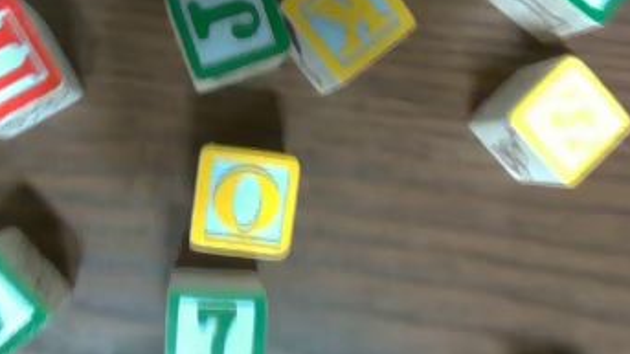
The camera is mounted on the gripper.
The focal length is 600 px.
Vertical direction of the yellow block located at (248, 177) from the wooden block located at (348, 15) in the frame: down
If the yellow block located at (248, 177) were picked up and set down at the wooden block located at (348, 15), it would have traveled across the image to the right.
